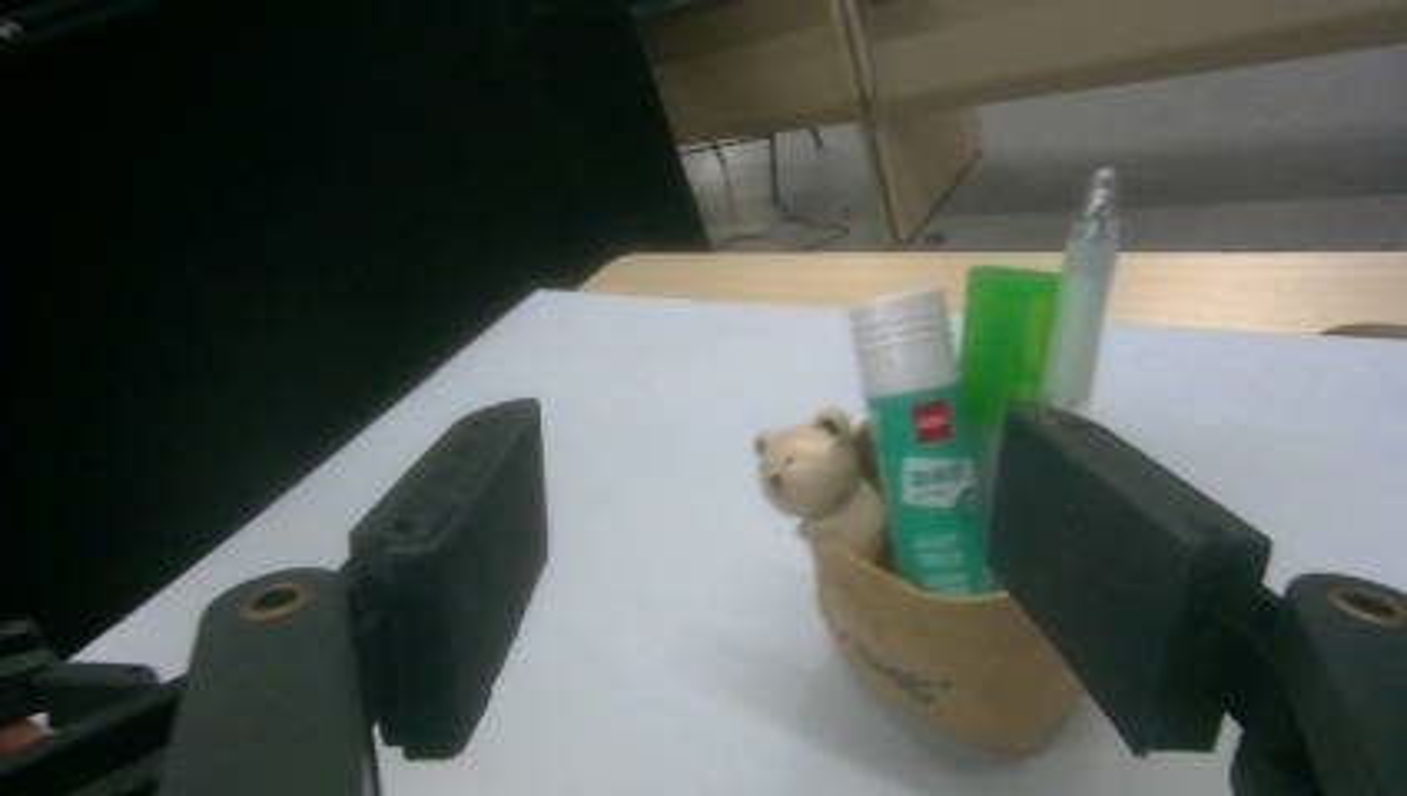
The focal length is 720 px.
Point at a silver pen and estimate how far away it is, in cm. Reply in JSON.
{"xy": [1083, 290], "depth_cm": 17.1}
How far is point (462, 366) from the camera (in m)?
0.56
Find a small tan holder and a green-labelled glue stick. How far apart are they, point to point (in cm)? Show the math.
Small tan holder: at (947, 655), depth: about 18.3 cm
Green-labelled glue stick: at (920, 449), depth: about 18.6 cm
Difference in the image plane: about 5.3 cm
Depth difference = 18.6 - 18.3 = 0.3 cm
Distance = sqrt(difference in the image plane^2 + depth difference^2) = sqrt(5.3^2 + 0.3^2) = 5.3 cm
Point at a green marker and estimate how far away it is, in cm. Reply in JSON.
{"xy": [1007, 349], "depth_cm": 18.6}
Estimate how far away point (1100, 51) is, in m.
1.37
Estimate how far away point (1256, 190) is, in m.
1.51
